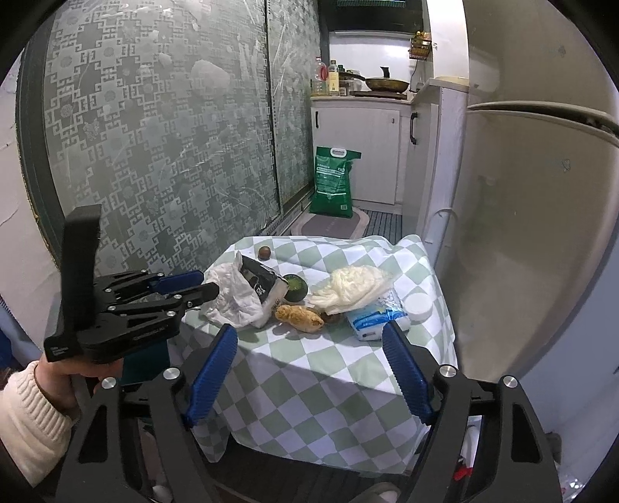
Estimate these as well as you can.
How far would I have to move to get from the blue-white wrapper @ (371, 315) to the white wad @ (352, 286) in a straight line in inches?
They're about 1.3 in apart.
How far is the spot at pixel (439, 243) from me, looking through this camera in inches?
Close to 21.4 in.
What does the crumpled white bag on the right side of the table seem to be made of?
It seems to be made of thin plastic.
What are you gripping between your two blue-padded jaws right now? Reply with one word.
Nothing
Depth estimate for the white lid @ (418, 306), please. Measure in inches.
Estimated at 8.4 in.
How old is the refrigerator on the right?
Can't tell from the photo.
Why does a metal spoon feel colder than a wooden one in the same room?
Metal conducts heat away from your hand faster than wood does.
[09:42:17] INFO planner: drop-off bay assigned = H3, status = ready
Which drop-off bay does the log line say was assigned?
Bay H3
